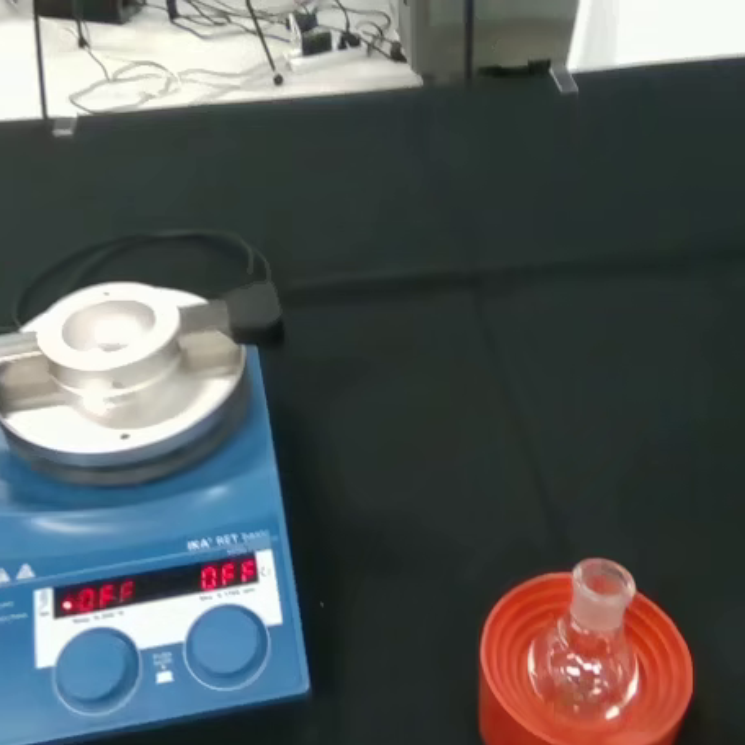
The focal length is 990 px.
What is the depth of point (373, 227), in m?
0.826
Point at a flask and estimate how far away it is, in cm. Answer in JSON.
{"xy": [585, 654], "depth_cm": 44.9}
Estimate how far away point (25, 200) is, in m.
0.879
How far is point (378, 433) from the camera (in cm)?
64.4
